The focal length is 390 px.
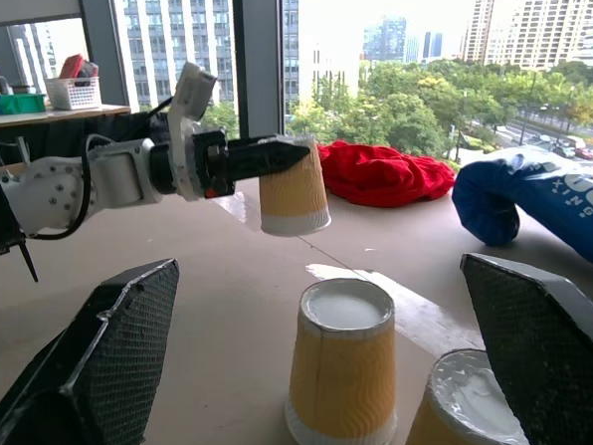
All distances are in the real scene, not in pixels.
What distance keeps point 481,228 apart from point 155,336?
1.493 ft

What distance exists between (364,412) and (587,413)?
167 mm

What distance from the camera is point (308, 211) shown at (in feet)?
1.20

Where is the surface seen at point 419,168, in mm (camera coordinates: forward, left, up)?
(609, -187, 82)

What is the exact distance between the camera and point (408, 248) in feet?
1.52

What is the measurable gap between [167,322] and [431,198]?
600mm

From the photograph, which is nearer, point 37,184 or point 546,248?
point 37,184

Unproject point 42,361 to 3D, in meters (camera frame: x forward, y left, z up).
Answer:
(0.059, 0.039, -0.021)

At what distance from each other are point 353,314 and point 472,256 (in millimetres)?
126

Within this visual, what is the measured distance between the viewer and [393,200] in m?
0.60

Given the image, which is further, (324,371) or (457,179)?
(457,179)

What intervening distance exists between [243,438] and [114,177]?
0.730 ft

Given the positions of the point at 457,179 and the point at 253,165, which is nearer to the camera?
the point at 253,165

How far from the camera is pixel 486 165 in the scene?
17.39 inches

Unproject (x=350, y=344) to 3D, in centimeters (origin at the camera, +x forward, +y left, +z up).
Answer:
(20.2, -2.8, -6.3)

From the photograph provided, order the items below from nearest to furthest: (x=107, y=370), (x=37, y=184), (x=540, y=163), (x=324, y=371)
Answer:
1. (x=107, y=370)
2. (x=324, y=371)
3. (x=37, y=184)
4. (x=540, y=163)

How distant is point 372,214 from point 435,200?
128mm

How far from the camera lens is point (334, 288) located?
0.24 metres

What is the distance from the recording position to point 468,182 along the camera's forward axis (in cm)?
45.8

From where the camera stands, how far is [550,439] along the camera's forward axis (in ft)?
0.23

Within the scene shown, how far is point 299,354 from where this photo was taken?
8.68 inches

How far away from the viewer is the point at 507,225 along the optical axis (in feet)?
1.51

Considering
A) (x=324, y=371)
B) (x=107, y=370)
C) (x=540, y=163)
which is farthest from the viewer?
(x=540, y=163)
